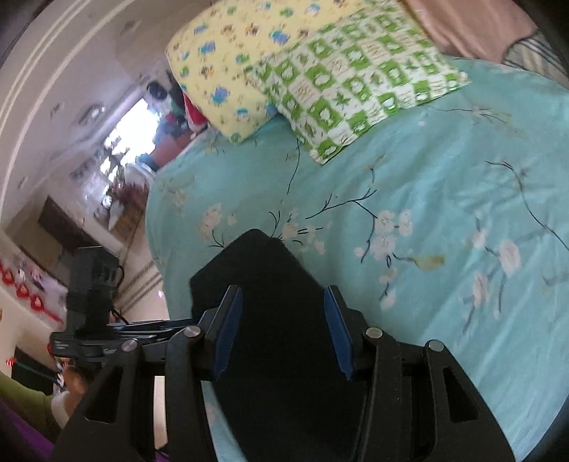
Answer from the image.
Input: Give me the depth of the point at <244, 229>. A rough figure will do. Spell it out.
Output: twenty-nine centimetres
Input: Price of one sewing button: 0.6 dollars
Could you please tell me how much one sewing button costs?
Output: 0.6 dollars
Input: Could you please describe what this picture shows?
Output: A black gripper is held over a bed with a floral sheet, patterned pillows and a dark piece of fabric lying on it.
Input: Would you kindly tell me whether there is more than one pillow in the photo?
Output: Yes, there is more than one pillow.
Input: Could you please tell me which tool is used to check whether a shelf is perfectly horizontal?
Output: A spirit level
Input: What's the distance from my viewpoint to the yellow printed pillow at <227, 60>? A rough figure will do. Spell it out.
Output: twenty-nine centimetres
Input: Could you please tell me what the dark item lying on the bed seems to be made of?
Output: Soft fabric
Input: Which is further off, the point at <183, 287> or the point at <119, 143>?
Output: the point at <119, 143>
Input: Looking at this photo, what's the depth of the point at <396, 248>? A rough figure will do. Spell it out.
Output: seventeen centimetres
